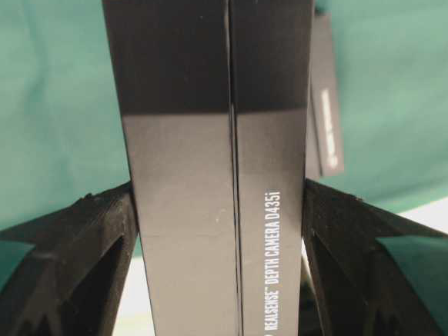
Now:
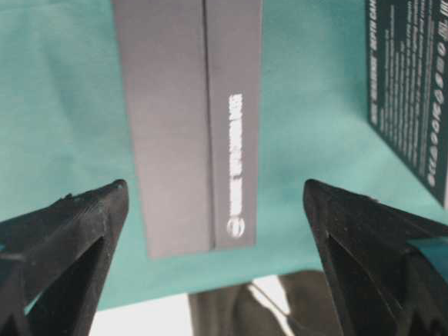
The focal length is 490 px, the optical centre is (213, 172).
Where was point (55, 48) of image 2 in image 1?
[49, 94]
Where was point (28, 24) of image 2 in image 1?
[33, 81]
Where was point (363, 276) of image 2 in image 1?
on the gripper
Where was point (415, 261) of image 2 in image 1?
on the gripper
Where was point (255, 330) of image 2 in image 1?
hidden
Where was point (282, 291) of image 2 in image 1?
hidden
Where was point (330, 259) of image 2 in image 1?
on the gripper
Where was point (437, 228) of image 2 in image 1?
on the gripper
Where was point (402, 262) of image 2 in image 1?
on the gripper
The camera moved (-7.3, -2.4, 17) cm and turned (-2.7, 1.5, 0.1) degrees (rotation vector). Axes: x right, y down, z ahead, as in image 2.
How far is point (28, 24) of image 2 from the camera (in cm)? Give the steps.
Same point in image 1: (33, 81)
Lens distortion: small
With the camera's turn undone = (33, 81) rotated by (2.7, -1.5, -0.1) degrees = (16, 56)
Shift in y = 56 - 24 = 32 px
Pixels from centre = 56 - 172 = -116 px
Depth = (focal length * move down - pixels from centre * move ahead) / shift = (490 * (-2.4) - (-116) * 17) / 32 = (-1176 - (-1972)) / 32 = 796 / 32 = 24.9 cm
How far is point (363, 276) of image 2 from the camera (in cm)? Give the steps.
Same point in image 1: it moves with the camera, so can't triangulate
Depth by eye ~ 13.3 cm
